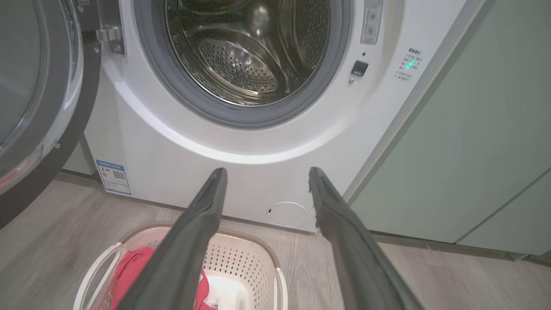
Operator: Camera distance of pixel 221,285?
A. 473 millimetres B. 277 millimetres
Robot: A
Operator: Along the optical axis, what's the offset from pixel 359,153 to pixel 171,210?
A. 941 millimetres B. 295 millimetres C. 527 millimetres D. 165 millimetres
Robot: D
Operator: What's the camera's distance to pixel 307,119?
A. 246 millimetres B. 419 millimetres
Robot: B
